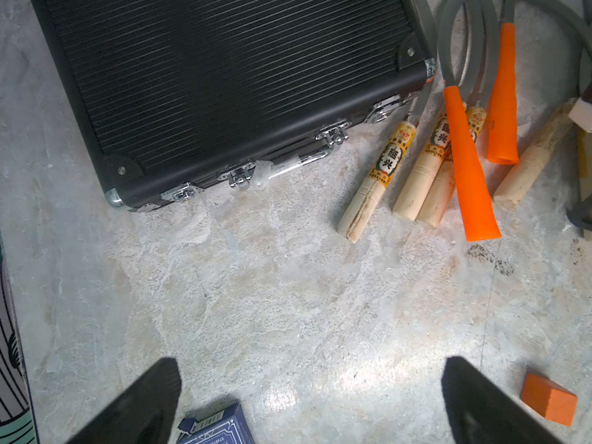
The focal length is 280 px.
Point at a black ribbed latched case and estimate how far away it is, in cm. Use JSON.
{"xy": [215, 58], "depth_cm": 22.7}
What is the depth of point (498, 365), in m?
0.30
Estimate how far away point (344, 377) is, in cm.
28.7
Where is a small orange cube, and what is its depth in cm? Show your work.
Location: (554, 403)
Edges: (542, 415), (555, 383)
Size in the image = sqrt((555 - 542)**2 + (415 - 383)**2) = 35 px
True size ~ 3.2 cm
Distance from the camera = focal length * true size / size in the image = 280 * 3.2 / 35 = 25.6 cm
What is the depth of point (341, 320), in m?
0.29
